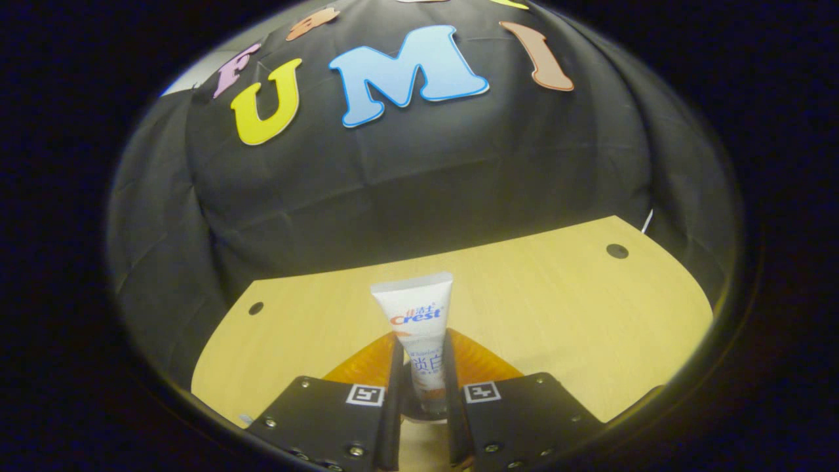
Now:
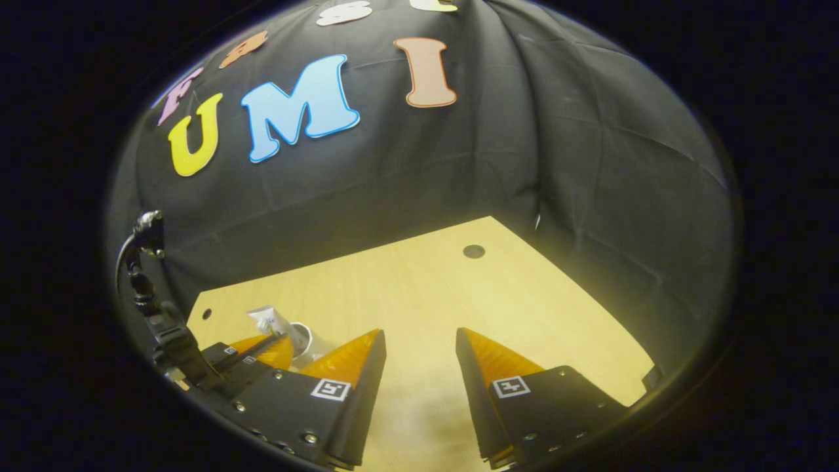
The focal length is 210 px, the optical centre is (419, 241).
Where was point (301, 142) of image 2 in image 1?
[415, 105]
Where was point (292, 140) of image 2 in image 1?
[403, 102]
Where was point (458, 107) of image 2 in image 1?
[576, 96]
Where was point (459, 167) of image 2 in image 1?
[587, 157]
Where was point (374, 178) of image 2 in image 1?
[505, 157]
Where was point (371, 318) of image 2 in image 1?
[522, 333]
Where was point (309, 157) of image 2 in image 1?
[423, 123]
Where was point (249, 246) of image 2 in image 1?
[328, 228]
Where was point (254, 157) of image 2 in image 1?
[349, 121]
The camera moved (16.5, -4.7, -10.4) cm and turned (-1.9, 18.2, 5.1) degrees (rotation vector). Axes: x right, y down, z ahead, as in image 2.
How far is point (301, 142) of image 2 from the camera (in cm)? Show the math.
In image 1: (415, 105)
Lens distortion: too large to triangulate
Estimated depth: about 45.1 cm
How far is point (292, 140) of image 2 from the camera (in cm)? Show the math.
In image 1: (403, 102)
Lens distortion: too large to triangulate
Estimated depth: about 44.0 cm
